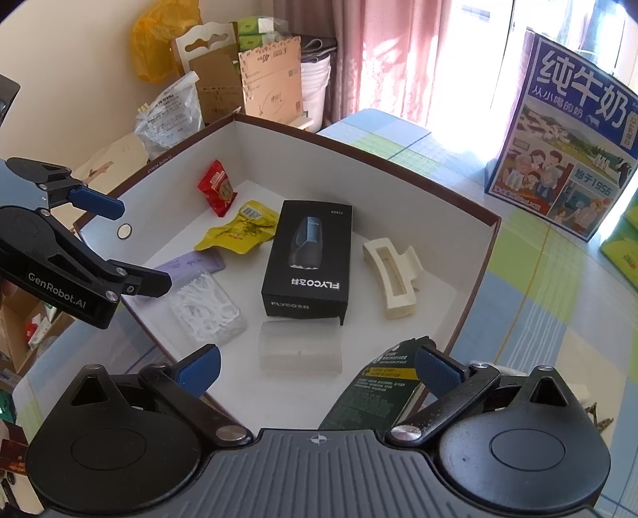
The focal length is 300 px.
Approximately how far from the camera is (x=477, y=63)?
986 mm

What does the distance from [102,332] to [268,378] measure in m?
0.214

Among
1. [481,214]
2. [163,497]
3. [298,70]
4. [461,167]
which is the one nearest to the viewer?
[163,497]

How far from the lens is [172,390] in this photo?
0.233ft

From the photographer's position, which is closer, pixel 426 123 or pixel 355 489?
pixel 355 489

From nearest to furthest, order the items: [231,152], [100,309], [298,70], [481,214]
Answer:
[100,309]
[481,214]
[231,152]
[298,70]

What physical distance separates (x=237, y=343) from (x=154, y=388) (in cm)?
22.0

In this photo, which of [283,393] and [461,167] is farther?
[461,167]

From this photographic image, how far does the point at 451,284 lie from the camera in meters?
0.311

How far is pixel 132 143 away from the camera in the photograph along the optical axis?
112.9 centimetres

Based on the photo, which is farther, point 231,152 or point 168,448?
point 231,152

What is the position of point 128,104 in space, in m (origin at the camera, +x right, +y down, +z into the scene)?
(-0.982, -0.872, 1.109)

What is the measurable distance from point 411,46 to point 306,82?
20.81 inches

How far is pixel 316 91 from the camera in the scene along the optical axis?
4.161 ft

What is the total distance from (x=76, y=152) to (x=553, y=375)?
173.5 cm

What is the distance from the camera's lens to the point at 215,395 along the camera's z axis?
0.832 ft

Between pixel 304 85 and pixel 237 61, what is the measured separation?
0.460m

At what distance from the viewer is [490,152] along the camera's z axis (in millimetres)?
493

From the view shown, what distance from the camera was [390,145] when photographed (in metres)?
0.492

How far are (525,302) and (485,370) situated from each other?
0.988 ft

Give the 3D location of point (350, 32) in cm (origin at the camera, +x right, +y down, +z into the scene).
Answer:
(14.7, -116.1, 107.6)

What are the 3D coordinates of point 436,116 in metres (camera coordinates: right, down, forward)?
(0.566, -0.772, 1.228)

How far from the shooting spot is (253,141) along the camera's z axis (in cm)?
35.3
